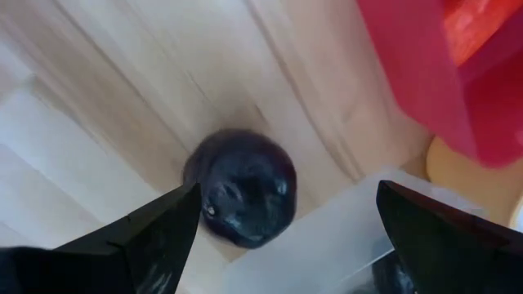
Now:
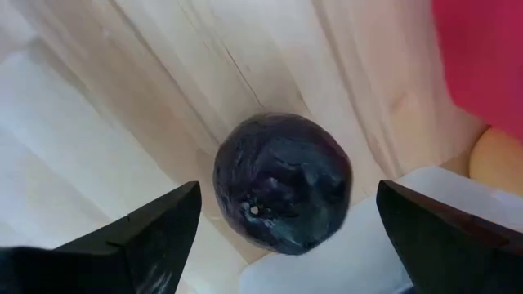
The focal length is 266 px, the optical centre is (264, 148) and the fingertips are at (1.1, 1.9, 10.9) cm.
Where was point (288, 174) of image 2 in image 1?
[239, 181]
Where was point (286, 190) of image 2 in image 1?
[238, 194]
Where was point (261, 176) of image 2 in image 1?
[217, 183]
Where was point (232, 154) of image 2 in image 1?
[194, 165]
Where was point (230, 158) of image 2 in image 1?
[193, 168]
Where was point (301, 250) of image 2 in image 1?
[255, 244]
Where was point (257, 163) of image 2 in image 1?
[214, 172]
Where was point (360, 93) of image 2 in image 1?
[312, 104]
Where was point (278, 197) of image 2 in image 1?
[231, 200]
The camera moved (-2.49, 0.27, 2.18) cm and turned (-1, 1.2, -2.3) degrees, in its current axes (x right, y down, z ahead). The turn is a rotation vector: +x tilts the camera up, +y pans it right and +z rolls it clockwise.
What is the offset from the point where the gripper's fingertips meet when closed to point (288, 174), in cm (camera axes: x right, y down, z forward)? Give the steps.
In image 1: (239, 181)
Lens distortion: small
Corrected for the turn = (239, 181) rotated by (1, -1.2, 2.3) degrees = (232, 175)
Parallax in x = 232 - 288 = -56 px
Pixels from centre = 232 - 264 = -32 px
Depth = (focal length * move right - pixels from centre * move ahead) / parallax = (266 * (-2.49) - (-32) * 2.18) / (-56) = (-662.34 - (-69.76)) / (-56) = -592.58 / (-56) = 10.6 cm
Right of the camera = (x - centre x) * depth / focal length = (288 - 264) * 10.6 / 266 = 1.0 cm
Down from the camera = (y - centre y) * depth / focal length = (174 - 148) * 10.6 / 266 = 1.0 cm
From the fingertips = (right, down, depth) - fingertips = (1.0, 1.0, 10.6) - (1.1, 1.9, 10.9) = (-0.1, -0.9, -0.3) cm
Would closing now pinch that exact spot? yes
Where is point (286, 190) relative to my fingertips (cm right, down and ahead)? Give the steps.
In image 1: (238, 194)
Lens distortion: small
Corrected for the turn = (238, 194) rotated by (1, -1.2, 2.3) degrees = (231, 188)
Parallax in x = 231 - 286 = -55 px
Pixels from centre = 231 - 264 = -33 px
Depth = (focal length * move right - pixels from centre * move ahead) / parallax = (266 * (-2.49) - (-33) * 2.18) / (-55) = (-662.34 - (-71.94)) / (-55) = -590.4 / (-55) = 10.7 cm
Right of the camera = (x - centre x) * depth / focal length = (286 - 264) * 10.7 / 266 = 0.9 cm
Down from the camera = (y - centre y) * depth / focal length = (190 - 148) * 10.7 / 266 = 1.7 cm
From the fingertips = (right, down, depth) - fingertips = (0.9, 1.7, 10.7) - (1.1, 1.9, 10.9) = (-0.2, -0.2, -0.2) cm
Would closing now pinch that exact spot? yes
